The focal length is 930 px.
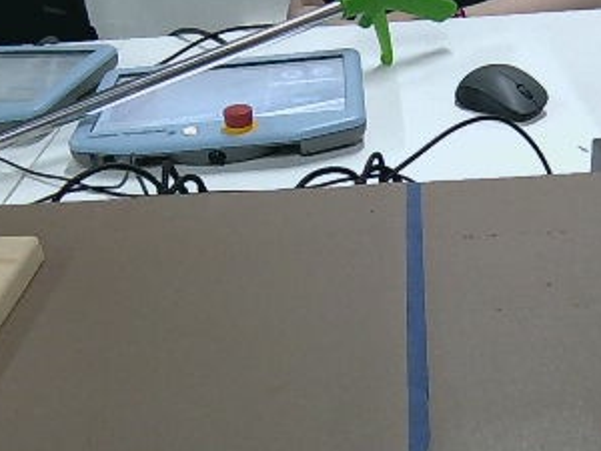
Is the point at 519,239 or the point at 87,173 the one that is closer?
the point at 519,239

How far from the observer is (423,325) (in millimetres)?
491

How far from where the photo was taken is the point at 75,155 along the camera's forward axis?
3.126 feet

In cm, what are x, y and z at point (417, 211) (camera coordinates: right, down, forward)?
(7.6, -0.9, 59.9)

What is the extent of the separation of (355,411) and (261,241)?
17.7cm

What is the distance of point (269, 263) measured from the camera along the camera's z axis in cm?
56.4

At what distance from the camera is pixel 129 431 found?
44.5cm

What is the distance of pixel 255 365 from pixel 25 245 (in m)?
0.186

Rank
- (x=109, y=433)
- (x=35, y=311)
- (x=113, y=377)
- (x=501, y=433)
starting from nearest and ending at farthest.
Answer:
(x=501, y=433)
(x=109, y=433)
(x=113, y=377)
(x=35, y=311)

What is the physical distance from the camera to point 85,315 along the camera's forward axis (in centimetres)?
53.6

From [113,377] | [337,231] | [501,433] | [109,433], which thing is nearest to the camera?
[501,433]

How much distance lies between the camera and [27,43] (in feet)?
4.851

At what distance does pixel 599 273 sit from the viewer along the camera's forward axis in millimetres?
514

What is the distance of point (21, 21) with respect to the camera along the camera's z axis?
1483mm

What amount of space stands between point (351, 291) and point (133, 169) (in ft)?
1.429

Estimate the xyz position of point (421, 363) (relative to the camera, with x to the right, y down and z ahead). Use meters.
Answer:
(0.061, 0.070, 0.463)

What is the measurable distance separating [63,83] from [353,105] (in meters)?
0.349

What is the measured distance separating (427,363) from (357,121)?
0.495m

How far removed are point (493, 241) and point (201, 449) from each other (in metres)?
0.228

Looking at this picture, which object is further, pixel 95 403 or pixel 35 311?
pixel 35 311

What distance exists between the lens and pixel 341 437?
423mm

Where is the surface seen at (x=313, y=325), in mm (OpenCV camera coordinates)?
(7, 55, 503)

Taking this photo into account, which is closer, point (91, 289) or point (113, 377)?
point (113, 377)
